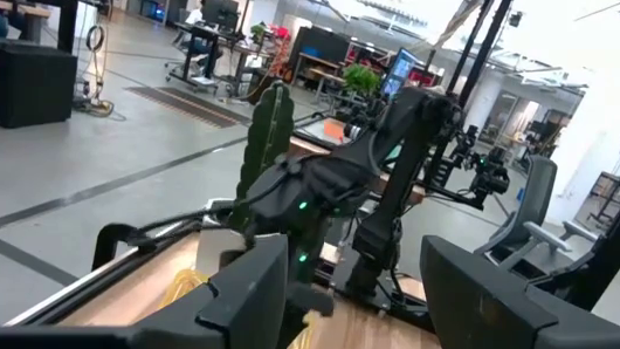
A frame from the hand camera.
- In the actual world, the spot at (x=129, y=190) is how far from the spot at (x=523, y=34), in feet? A rough figure will do. Leave out the unit.
= 16
- In the actual world, the spot at (x=328, y=286) is how far from the spot at (x=80, y=161), in feet? A rough figure will do. Leave out the unit.
= 9
- In the actual world, the spot at (x=528, y=91) is how far from the spot at (x=158, y=87), in feet? A rough figure will do. Leave out the unit.
= 17
- what is distance of the spot at (x=528, y=91) to the camera
In feet, please. A rough figure will do. Leave out the unit.
= 16
- Depth estimate for the spot at (x=129, y=190), please. In feet, please. A rough figure will do. Leave out the unit.
= 9
